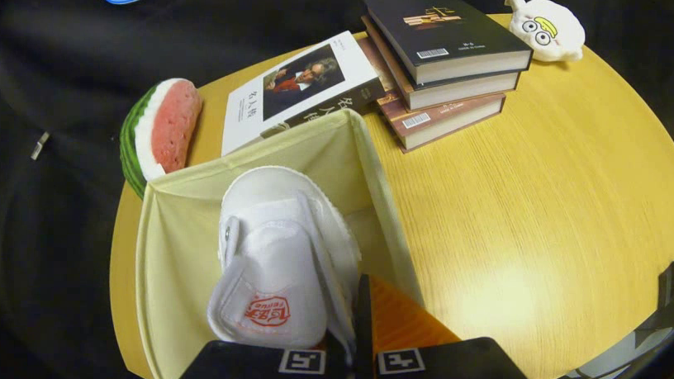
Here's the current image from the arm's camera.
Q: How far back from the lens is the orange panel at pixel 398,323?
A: 9.3 cm
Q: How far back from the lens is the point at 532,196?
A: 26.7 cm
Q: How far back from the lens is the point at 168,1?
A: 37.4 cm
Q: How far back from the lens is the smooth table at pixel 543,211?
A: 25.4 cm
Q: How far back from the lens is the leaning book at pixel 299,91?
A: 36.2 cm
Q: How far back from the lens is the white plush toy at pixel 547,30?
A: 27.9 cm
